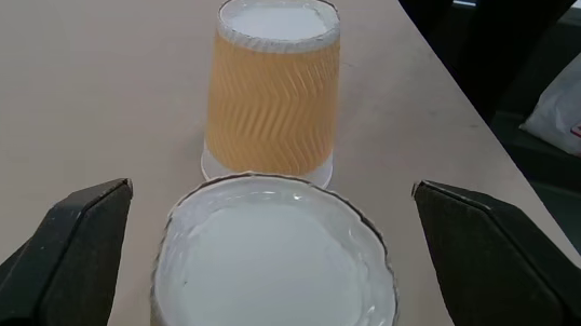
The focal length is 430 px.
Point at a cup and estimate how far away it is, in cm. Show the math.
Pixel: (273, 296)
Edge pixels: (151, 298), (395, 298)
Size in the image = 395 - 151 = 244 px
Physical size ≈ 4.4 cm
Depth = focal length · physical size / size in the image = 430 · 4.4 / 244 = 7.8 cm
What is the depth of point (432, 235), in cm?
9.5
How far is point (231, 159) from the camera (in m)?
0.176
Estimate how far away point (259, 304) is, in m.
0.077
